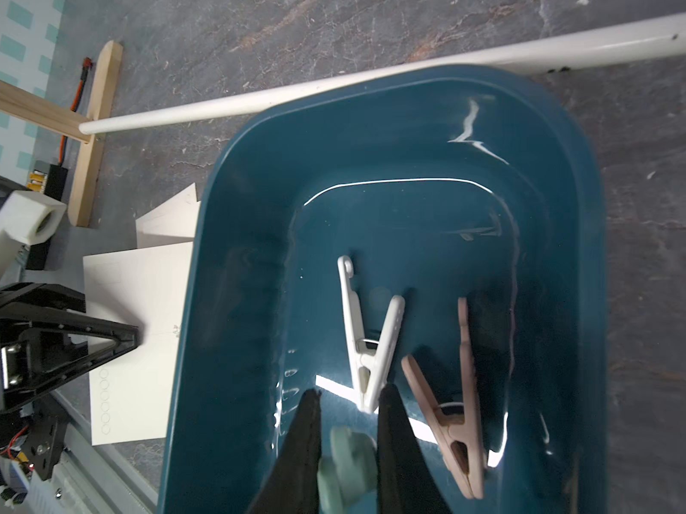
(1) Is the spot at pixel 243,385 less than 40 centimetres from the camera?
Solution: yes
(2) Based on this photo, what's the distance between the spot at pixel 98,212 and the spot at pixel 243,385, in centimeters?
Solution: 32.5
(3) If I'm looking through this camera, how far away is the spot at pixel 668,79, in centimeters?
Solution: 12.0
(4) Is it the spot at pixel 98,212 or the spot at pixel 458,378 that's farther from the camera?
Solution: spot at pixel 98,212
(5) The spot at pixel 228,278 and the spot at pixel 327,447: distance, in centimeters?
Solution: 11.0
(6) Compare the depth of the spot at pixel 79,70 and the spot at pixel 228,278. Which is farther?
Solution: spot at pixel 79,70
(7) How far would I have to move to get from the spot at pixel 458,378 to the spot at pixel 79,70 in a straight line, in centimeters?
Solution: 63.6
